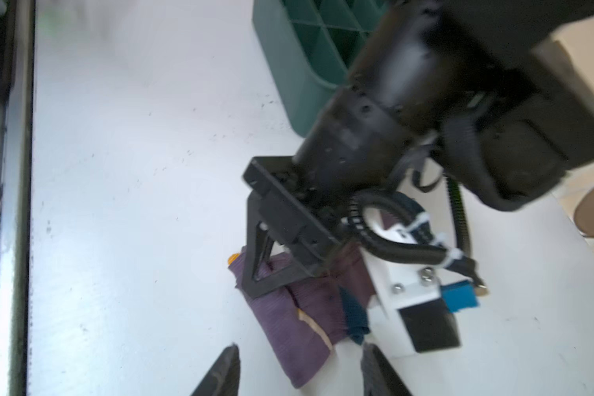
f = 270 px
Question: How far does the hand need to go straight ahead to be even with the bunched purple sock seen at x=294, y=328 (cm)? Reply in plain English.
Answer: Depth-wise, along the approach, the bunched purple sock seen at x=294, y=328 lies in front of the fingers by 8.7 cm.

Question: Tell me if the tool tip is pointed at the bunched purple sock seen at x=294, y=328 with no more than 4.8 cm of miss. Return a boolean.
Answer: False

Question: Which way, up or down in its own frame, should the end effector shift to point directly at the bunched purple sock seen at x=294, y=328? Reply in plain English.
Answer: To aim directly at the bunched purple sock seen at x=294, y=328, the end effector must shift, in its own frame, down.

